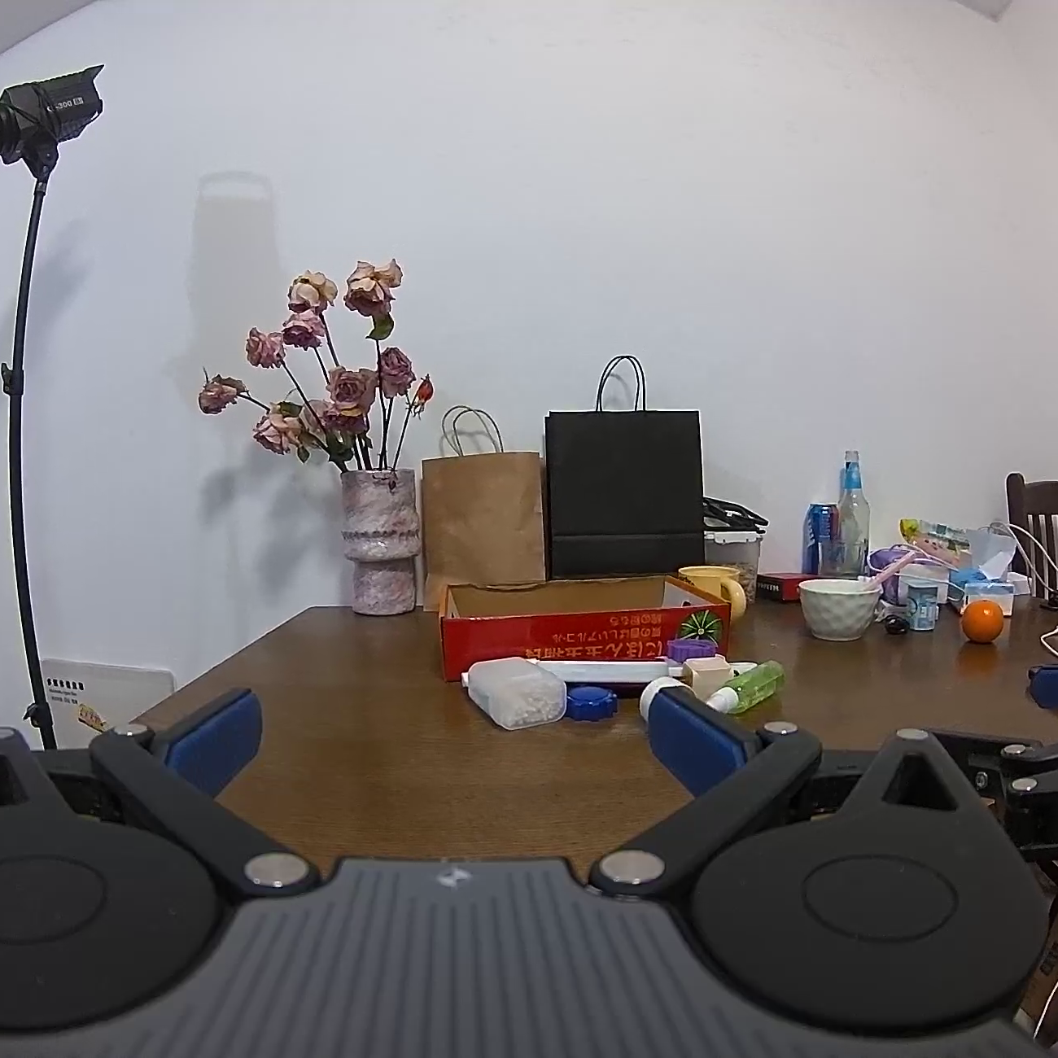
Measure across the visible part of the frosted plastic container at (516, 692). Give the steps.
Actual size ≈ 8.7 cm
Opposite edges: (471, 699), (565, 686)
Size in the image = √((565 - 471)² + (699 - 686)²) = 95 px
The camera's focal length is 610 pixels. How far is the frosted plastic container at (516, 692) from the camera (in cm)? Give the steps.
Depth = focal length · actual size / size in the image = 610 · 8.7 / 95 = 55.9 cm
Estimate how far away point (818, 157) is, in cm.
94.0
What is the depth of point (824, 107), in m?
0.92
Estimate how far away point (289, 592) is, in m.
1.14
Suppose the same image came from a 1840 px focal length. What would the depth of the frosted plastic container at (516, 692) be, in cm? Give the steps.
Depth = focal length · actual size / size in the image = 1840 · 8.7 / 95 = 168.5 cm
